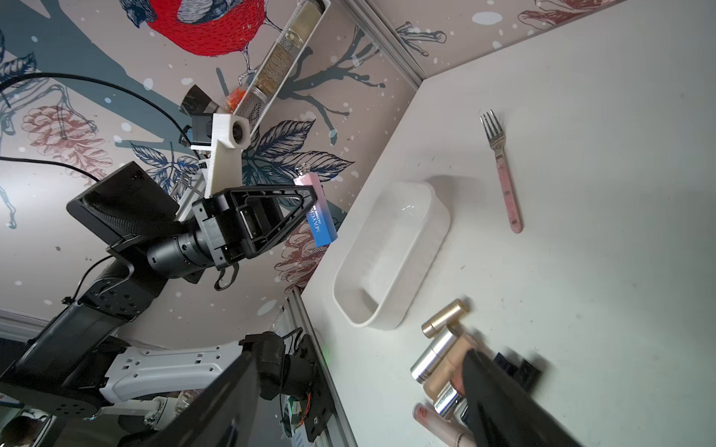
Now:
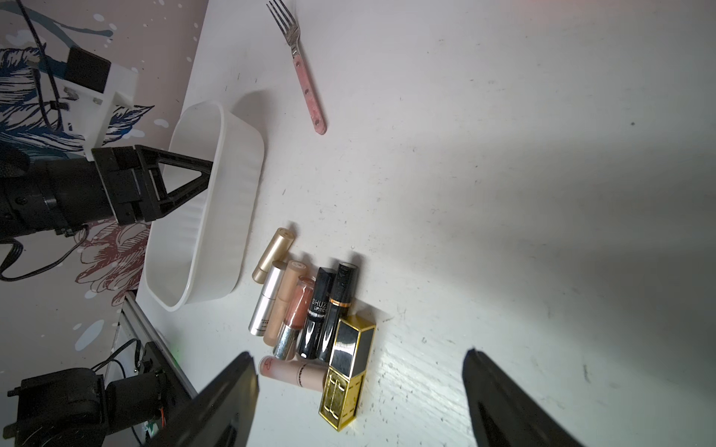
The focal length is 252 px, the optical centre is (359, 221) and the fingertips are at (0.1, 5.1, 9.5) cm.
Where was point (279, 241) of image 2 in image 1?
[455, 310]
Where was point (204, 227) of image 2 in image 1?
[395, 277]
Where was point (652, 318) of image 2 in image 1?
out of view
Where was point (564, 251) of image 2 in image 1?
out of view
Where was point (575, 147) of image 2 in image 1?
out of view
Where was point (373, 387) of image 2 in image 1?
out of view
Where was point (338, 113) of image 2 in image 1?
[536, 218]
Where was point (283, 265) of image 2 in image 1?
[454, 331]
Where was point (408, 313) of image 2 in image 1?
out of view
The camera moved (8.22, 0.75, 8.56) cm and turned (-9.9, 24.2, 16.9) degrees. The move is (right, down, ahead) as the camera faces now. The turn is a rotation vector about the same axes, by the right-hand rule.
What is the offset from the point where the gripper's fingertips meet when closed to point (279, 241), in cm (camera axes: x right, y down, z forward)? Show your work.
Same point in image 1: (455, 310)
Lens distortion: small
With the camera's turn undone = (455, 310) rotated by (9.9, -24.2, -16.9) degrees = (357, 245)
Parallax in x = 357 - 279 = 78 px
Pixels from centre = 357 - 359 = -2 px
Depth = (focal length × move right - pixels from centre × move ahead) / parallax = (252 × 8.22 - (-2) × 8.56) / 78 = (2071.44 - (-17.12)) / 78 = 2088.56 / 78 = 26.8 cm
Right of the camera = (x - centre x) × depth / focal length = (279 - 359) × 26.8 / 252 = -8.5 cm
Down from the camera = (y - centre y) × depth / focal length = (241 - 221) × 26.8 / 252 = 2.1 cm
From the fingertips = (right, down, depth) - fingertips = (-8.5, 2.1, 26.8) - (0.1, 5.1, 9.5) = (-8.6, -3.0, 17.3) cm
Between the fingers? no
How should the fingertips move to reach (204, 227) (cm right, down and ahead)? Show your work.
Same point in image 1: (395, 277)
Lens distortion: small
With the camera's turn undone = (395, 277) rotated by (9.9, -24.2, -16.9) degrees = (297, 236)
Parallax in x = 297 - 204 = 93 px
Pixels from centre = 297 - 359 = -62 px
Depth = (focal length × move right - pixels from centre × move ahead) / parallax = (252 × 8.22 - (-62) × 8.56) / 93 = (2071.44 - (-530.72)) / 93 = 2602.16 / 93 = 28.0 cm
Right of the camera = (x - centre x) × depth / focal length = (204 - 359) × 28.0 / 252 = -17.2 cm
Down from the camera = (y - centre y) × depth / focal length = (227 - 221) × 28.0 / 252 = 0.7 cm
From the fingertips = (right, down, depth) - fingertips = (-17.2, 0.7, 28.0) - (0.1, 5.1, 9.5) = (-17.3, -4.4, 18.5) cm
Between the fingers? no
